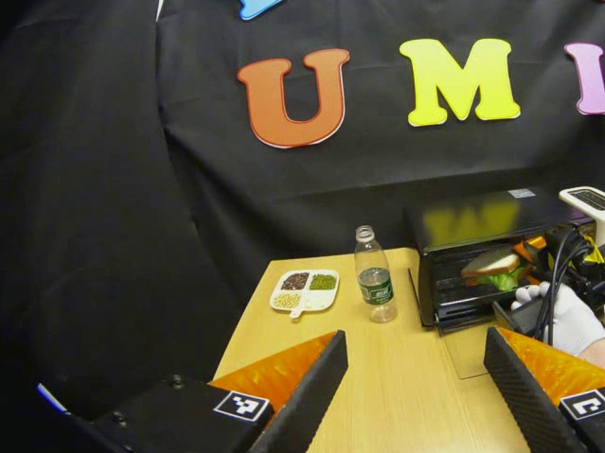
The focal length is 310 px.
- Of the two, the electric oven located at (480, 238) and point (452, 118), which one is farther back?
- The more distant is point (452, 118).
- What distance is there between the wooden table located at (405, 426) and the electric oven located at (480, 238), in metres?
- I'd say 0.340 m.
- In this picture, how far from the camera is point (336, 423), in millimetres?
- Roughly 355 mm from the viewpoint.
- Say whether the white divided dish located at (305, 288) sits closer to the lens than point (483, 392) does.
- No.
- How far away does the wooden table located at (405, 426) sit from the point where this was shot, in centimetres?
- Estimated at 31.6 cm.
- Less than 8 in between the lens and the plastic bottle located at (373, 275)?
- No.
